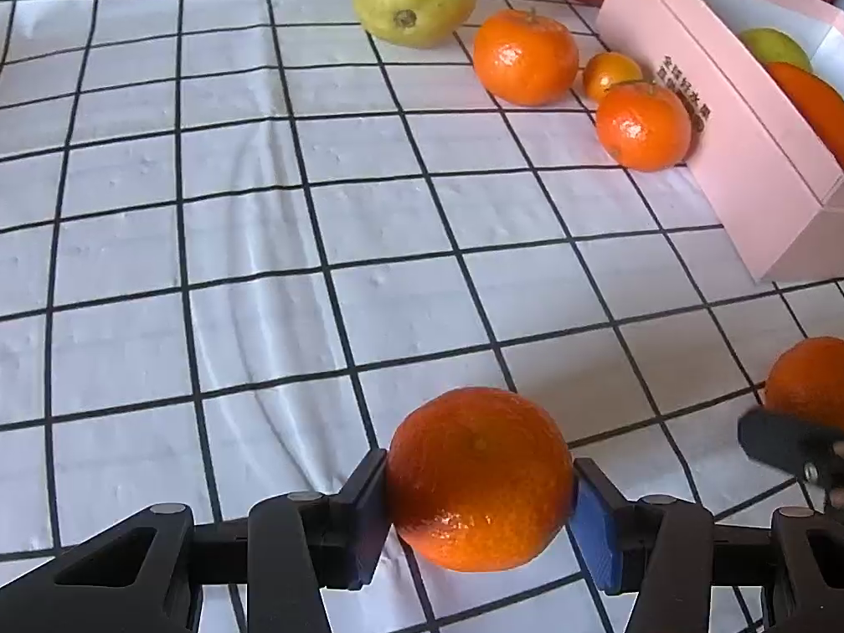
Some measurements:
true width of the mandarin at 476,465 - 4 centimetres.
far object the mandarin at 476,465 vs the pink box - The pink box.
